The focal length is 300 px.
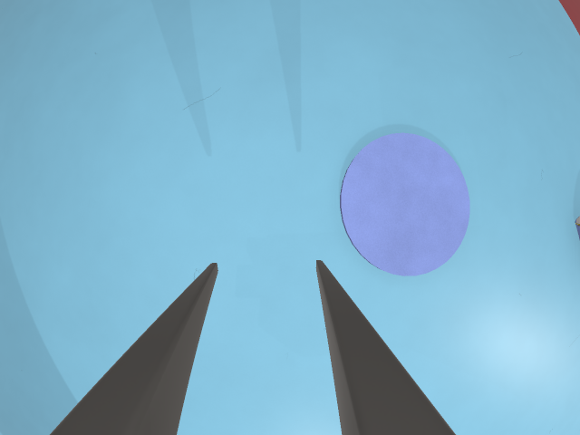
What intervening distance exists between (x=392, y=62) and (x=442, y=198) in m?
0.10

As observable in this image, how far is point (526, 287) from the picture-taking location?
17.8 centimetres

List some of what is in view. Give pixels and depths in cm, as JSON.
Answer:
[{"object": "coaster", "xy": [404, 204], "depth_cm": 17.6}]

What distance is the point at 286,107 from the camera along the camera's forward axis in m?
0.18

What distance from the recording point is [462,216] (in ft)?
0.58

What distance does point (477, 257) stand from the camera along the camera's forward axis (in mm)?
179

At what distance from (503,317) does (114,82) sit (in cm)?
34.6

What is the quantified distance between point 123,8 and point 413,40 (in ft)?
0.81

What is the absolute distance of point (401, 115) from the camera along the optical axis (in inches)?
7.21

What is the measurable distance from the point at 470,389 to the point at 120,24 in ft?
1.35

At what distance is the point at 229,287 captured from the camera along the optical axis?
0.17 metres

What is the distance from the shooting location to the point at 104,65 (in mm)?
183

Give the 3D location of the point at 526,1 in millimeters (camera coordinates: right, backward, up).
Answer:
(270, -196, 247)

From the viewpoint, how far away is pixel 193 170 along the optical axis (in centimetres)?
17.9

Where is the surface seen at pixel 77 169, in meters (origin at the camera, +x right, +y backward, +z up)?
(-0.157, -0.178, 0.036)
